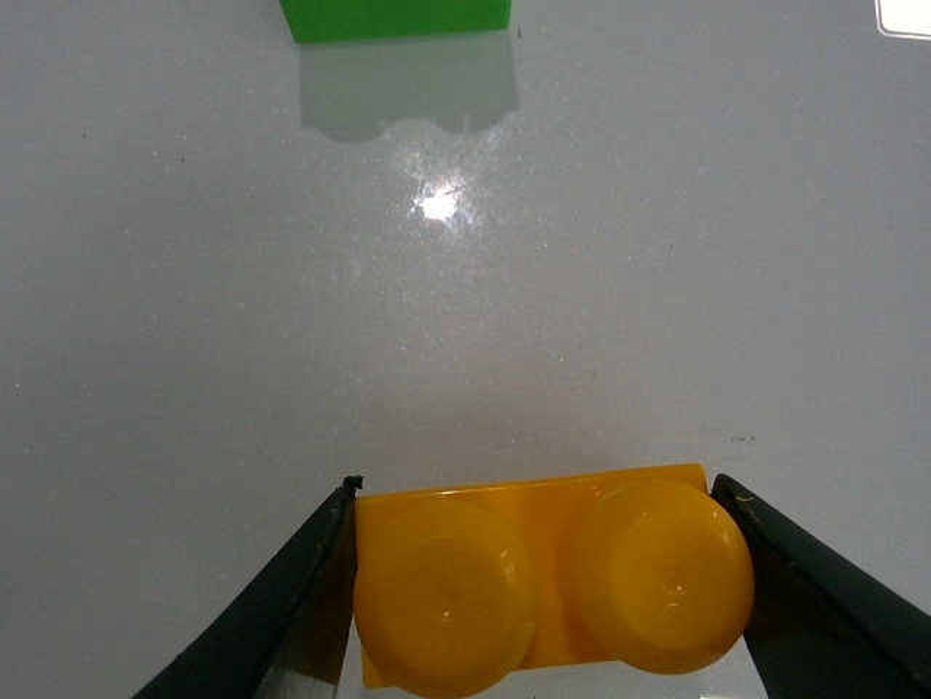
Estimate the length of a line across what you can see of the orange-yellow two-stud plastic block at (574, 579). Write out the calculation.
Physical size ≈ 5.6 cm
Opposite edges: (355, 602), (749, 562)
Size in pixels = √((749 − 355)² + (602 − 562)²) = 396 px
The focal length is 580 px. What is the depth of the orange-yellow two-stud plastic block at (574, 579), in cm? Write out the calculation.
Depth = focal length × physical size / size in pixels = 580 × 5.6 / 396 = 8.2 cm
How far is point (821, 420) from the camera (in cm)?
14.7
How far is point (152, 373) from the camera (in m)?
0.148
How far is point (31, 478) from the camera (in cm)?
14.2
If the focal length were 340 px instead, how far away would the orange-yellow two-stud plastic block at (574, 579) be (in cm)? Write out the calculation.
Depth = focal length × physical size / size in pixels = 340 × 5.6 / 396 = 4.8 cm
